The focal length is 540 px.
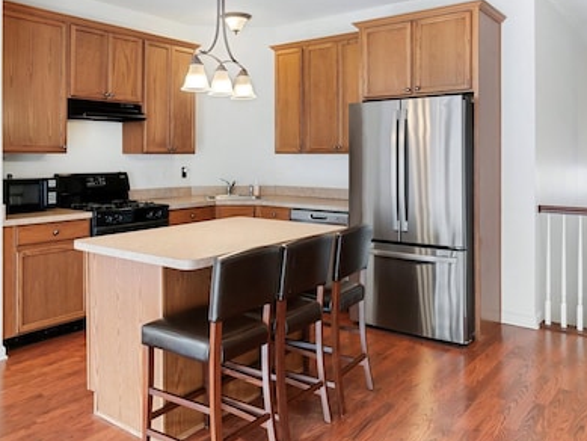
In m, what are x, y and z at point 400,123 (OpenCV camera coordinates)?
(0.78, -0.72, 4.03)

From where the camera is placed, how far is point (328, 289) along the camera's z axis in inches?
115

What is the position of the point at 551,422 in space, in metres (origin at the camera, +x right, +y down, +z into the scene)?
(1.26, 0.98, 2.87)

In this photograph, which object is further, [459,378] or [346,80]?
[346,80]

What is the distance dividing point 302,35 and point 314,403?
12.6 feet

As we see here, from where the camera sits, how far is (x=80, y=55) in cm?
418

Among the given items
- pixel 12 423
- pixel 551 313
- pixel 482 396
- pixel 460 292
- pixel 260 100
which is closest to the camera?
pixel 12 423

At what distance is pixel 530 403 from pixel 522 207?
1801 millimetres

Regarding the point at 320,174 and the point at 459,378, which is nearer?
the point at 459,378

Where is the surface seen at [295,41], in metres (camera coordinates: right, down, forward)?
(0.01, -1.85, 5.50)

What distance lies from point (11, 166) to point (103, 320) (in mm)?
2042

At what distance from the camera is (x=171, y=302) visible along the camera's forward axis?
2481mm

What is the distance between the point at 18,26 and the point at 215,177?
2648 mm

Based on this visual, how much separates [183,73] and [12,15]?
1.78 meters

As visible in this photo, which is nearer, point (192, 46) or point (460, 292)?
point (460, 292)

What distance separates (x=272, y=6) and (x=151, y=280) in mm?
3372

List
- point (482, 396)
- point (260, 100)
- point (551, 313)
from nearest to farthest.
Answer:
point (482, 396), point (551, 313), point (260, 100)

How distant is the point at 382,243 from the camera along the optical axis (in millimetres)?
4210

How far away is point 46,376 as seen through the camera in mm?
3233

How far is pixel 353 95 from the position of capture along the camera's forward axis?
16.3ft

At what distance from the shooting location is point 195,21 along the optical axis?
17.8 feet

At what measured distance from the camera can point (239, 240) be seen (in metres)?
2.68

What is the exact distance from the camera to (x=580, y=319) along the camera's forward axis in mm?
4314
